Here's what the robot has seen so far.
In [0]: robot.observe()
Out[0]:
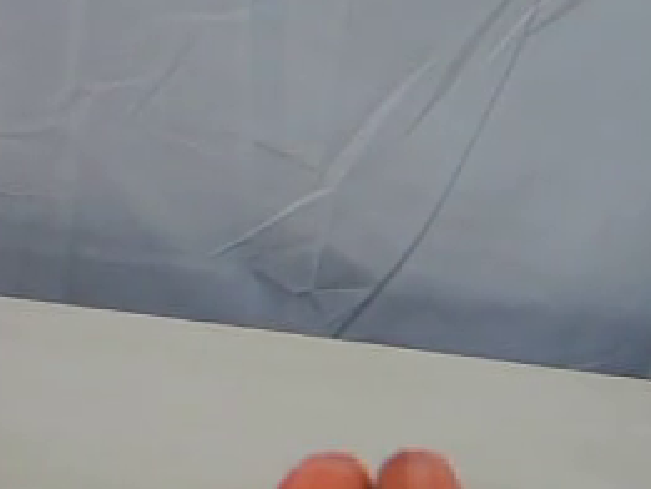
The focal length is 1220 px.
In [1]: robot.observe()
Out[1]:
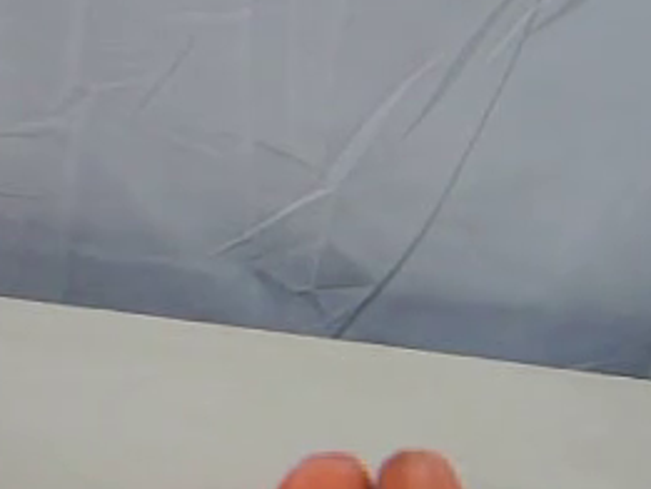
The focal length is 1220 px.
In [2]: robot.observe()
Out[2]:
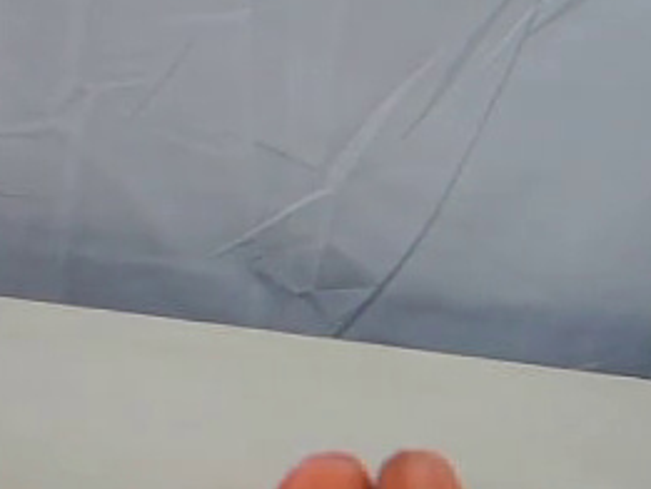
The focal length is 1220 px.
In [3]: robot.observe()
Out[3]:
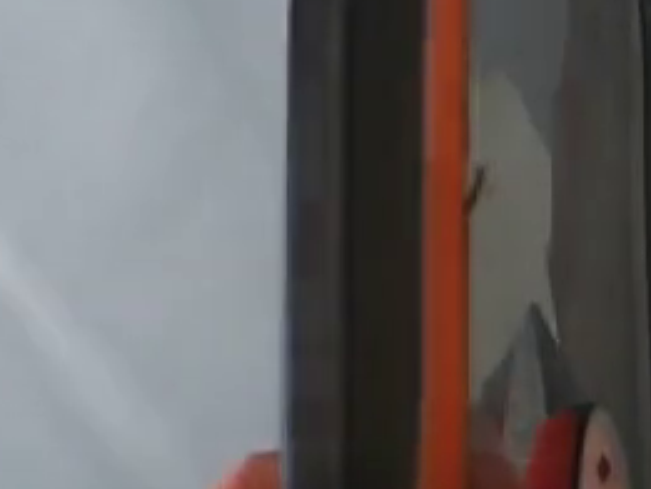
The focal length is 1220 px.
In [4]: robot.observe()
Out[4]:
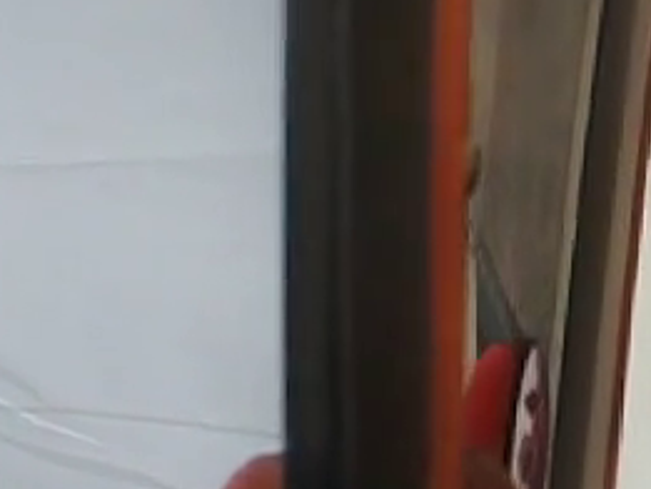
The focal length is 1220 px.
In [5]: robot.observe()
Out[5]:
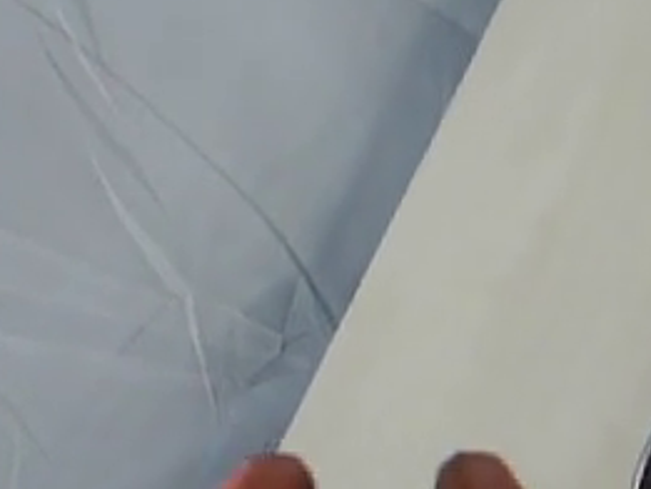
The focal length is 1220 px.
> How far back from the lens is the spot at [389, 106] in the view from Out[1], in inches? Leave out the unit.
28.1
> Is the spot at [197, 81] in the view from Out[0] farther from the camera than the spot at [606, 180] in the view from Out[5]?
Yes
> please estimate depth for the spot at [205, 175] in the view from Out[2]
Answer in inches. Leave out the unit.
28.2
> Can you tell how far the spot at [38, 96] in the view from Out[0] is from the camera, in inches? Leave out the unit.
27.1
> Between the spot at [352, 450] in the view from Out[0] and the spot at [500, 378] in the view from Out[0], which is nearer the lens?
spot at [352, 450] in the view from Out[0]
